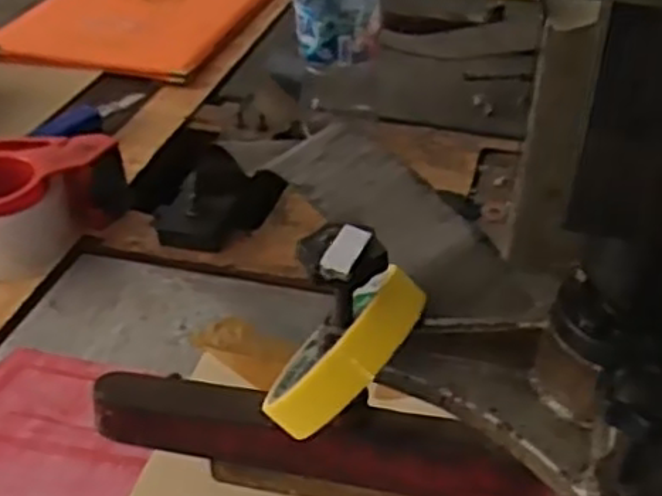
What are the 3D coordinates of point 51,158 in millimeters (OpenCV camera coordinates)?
(-215, -68, 688)

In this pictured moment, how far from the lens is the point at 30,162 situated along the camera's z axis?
2.217ft

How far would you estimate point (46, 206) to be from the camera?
67.1cm

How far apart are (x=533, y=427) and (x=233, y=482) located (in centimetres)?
18.8

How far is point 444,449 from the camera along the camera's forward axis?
409 mm

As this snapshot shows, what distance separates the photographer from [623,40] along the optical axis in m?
0.26

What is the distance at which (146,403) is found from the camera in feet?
1.43

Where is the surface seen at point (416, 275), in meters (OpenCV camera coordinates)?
(0.044, 0.015, 0.438)

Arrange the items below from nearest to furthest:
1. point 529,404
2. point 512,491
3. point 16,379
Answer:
point 529,404
point 512,491
point 16,379

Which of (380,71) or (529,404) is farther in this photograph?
(380,71)

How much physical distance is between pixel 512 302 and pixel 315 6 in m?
0.37

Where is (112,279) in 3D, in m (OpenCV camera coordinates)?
(-0.164, 0.025, 0.659)

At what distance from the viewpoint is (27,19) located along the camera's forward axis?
3.502 feet

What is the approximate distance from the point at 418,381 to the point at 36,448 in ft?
0.87

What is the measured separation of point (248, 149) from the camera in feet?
2.01

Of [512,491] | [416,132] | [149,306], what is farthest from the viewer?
[416,132]

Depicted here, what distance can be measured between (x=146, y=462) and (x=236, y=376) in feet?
0.30

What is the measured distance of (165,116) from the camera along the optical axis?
879 mm

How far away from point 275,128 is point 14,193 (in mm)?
248

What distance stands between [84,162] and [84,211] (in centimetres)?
3.9

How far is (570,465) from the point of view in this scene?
0.32 m

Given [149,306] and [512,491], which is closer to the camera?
[512,491]

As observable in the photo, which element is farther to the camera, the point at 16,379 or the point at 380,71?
the point at 380,71
